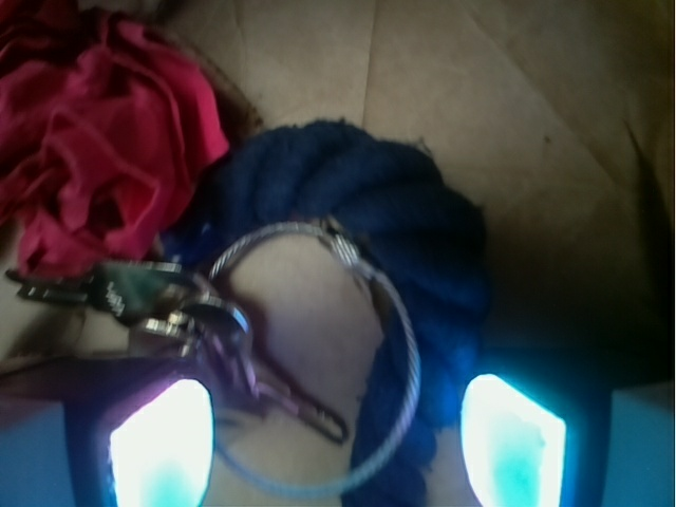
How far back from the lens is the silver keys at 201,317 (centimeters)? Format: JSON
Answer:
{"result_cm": 7.7}
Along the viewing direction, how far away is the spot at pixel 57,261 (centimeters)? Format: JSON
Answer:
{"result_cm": 6.7}
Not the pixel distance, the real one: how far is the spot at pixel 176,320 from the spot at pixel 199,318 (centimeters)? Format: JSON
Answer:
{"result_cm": 0.5}
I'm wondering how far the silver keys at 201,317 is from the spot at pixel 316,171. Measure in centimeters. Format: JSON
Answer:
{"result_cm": 4.2}
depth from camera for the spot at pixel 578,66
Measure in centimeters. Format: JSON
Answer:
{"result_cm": 7.0}
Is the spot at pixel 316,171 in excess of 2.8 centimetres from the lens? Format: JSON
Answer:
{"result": true}
